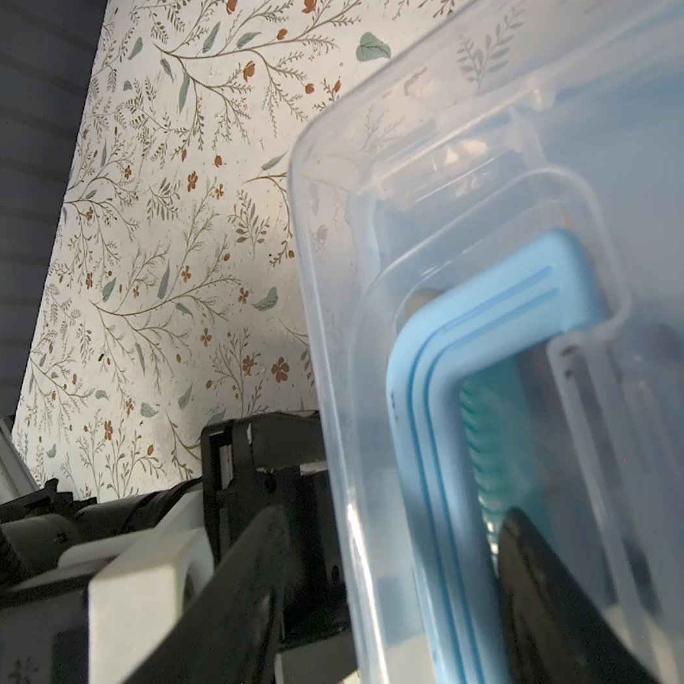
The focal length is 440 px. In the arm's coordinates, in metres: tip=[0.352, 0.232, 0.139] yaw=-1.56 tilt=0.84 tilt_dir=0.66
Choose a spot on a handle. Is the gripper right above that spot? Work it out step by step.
Handle: pixel (506, 290)
Where the gripper would land: (406, 524)
Gap right in the image ≈ 0.025 m
Gap up in the image ≈ 0.050 m
Image right, in the arm's axes = (cos(yaw), sin(yaw)) = (cos(-1.56), sin(-1.56)) = (0.011, -1.000)
Image up, in the arm's axes = (-sin(yaw), cos(yaw)) = (1.000, 0.011)
Move = gap right × image right + gap up × image up = 0.025 × (0.011, -1.000) + 0.050 × (1.000, 0.011) = (0.050, -0.024) m
New position = tip + move = (0.352, 0.232) + (0.050, -0.024) = (0.402, 0.208) m
Length of the move = √(0.050² + (-0.024)²) = 0.055 m
Lined up (within 0.02 m)? 0.055 ≥ 0.02, so no
